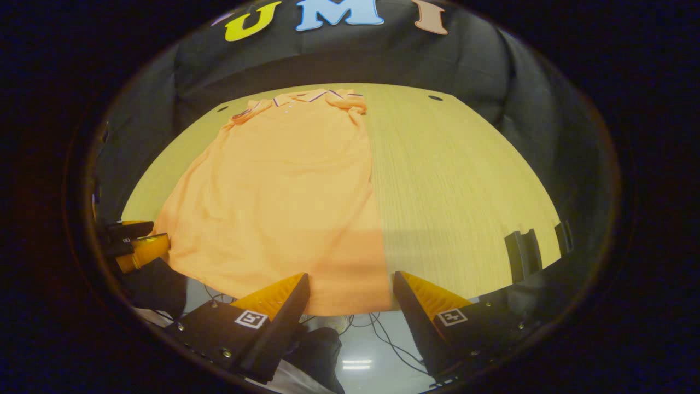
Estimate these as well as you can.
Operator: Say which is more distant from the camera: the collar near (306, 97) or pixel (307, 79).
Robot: Pixel (307, 79).
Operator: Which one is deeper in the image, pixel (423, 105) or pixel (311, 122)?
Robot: Pixel (423, 105).
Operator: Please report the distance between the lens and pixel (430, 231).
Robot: 18.0 cm.
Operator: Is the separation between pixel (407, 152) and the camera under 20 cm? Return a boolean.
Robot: False
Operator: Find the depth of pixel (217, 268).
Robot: 13.8 cm.
